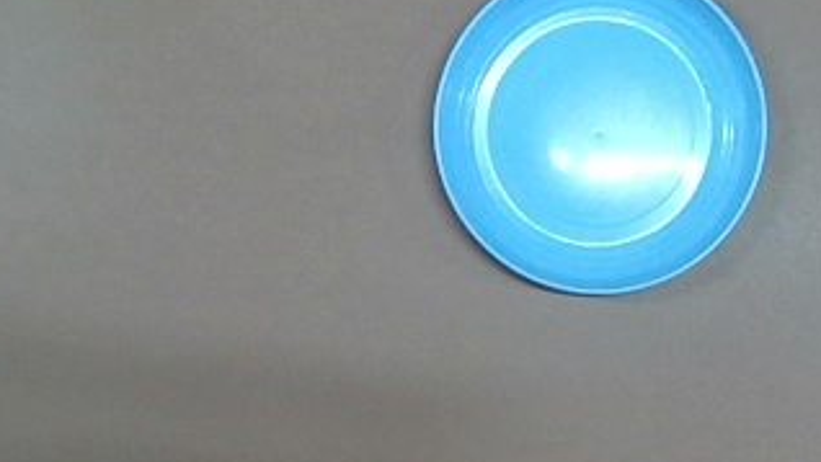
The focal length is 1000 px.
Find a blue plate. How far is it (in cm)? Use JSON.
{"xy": [600, 91], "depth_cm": 60.8}
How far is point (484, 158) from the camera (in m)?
0.610
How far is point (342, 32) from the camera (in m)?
0.616
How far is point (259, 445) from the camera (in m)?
0.635
